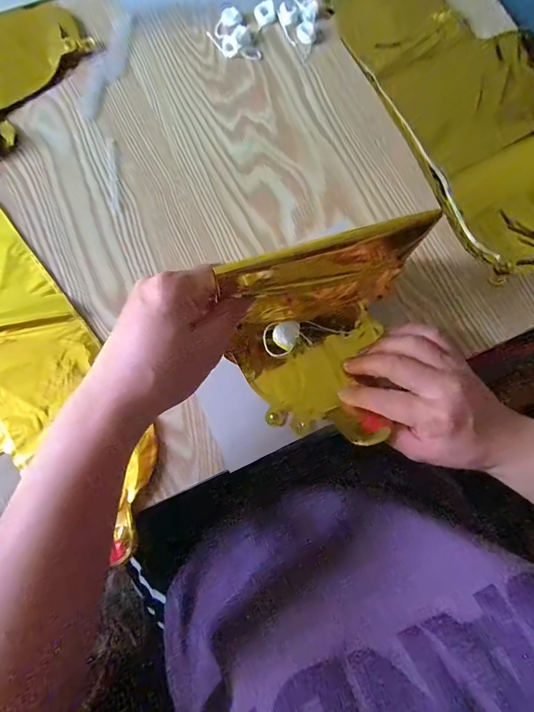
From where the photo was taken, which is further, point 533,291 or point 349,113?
point 349,113

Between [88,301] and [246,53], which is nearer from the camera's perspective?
[88,301]

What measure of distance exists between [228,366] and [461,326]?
21.4cm

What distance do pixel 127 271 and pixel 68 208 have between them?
0.09 m

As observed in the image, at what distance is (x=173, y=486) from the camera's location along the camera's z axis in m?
0.30

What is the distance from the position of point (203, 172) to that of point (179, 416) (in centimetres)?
23.6

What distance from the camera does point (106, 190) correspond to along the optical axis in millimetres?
362

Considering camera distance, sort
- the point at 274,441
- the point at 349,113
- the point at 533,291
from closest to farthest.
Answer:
1. the point at 274,441
2. the point at 533,291
3. the point at 349,113

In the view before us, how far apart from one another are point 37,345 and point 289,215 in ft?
0.85

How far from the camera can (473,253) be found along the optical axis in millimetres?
349

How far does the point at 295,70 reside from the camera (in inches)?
15.47

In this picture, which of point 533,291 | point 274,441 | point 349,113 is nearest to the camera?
point 274,441

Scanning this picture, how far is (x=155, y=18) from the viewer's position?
407 millimetres

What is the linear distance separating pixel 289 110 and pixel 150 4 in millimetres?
208

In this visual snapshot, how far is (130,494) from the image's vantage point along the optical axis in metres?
0.30

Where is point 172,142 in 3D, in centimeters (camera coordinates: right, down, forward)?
(-9.4, -21.4, 37.3)

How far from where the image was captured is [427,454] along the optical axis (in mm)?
287

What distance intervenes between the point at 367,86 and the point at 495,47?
0.453ft

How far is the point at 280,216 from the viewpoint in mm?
359

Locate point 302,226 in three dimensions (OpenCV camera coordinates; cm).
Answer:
(3.4, -12.3, 35.5)

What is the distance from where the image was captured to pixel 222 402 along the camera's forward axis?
318mm

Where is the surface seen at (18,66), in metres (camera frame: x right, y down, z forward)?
(-0.257, -0.300, 0.387)

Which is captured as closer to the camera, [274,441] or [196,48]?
[274,441]
